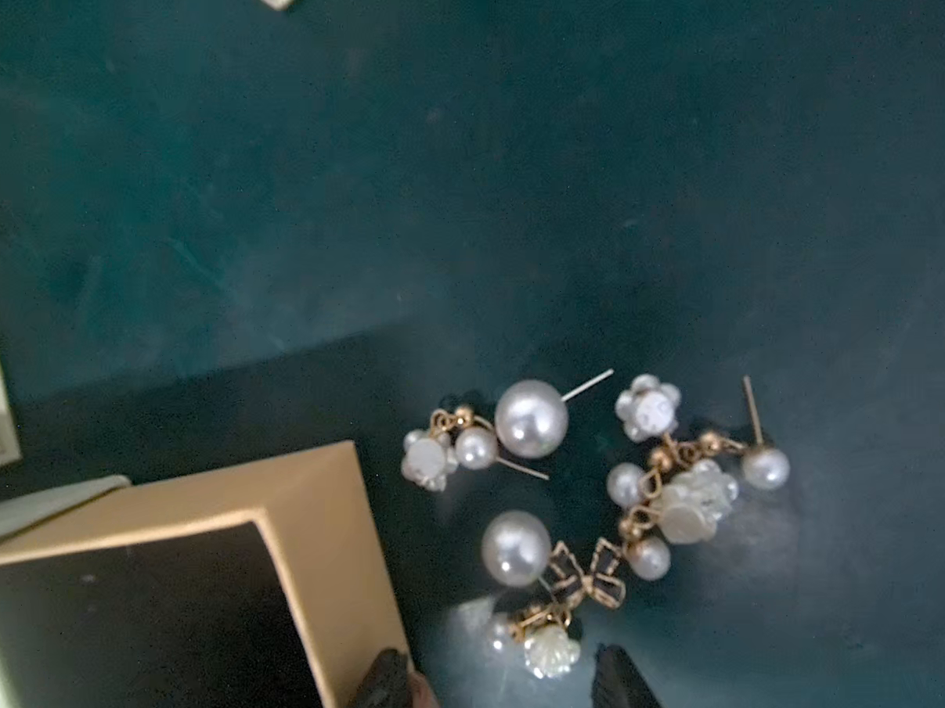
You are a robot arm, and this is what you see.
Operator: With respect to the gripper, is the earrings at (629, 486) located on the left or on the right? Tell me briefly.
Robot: Measured against the claw, the earrings at (629, 486) lies right.
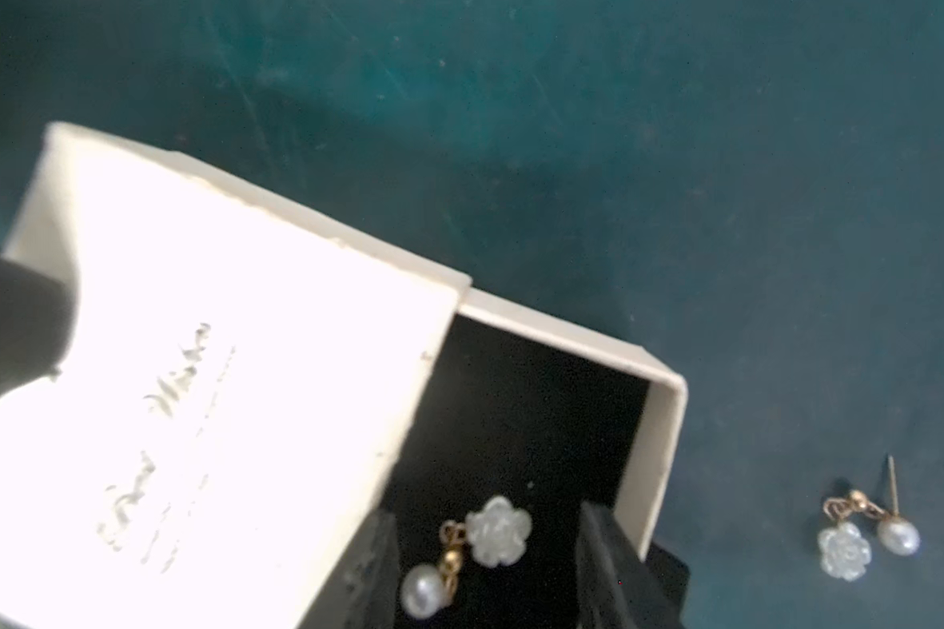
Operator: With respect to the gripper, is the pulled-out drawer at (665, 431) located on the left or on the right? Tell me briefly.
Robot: Measured against the claw, the pulled-out drawer at (665, 431) lies right.
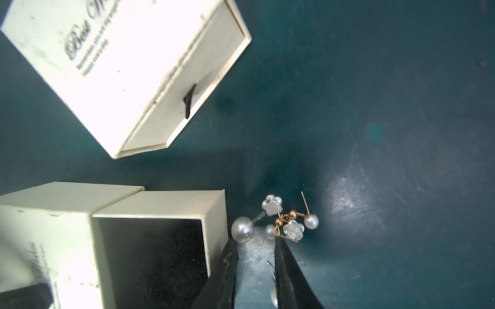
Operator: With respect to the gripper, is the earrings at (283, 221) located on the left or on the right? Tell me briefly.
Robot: Measured against the claw, the earrings at (283, 221) lies right.
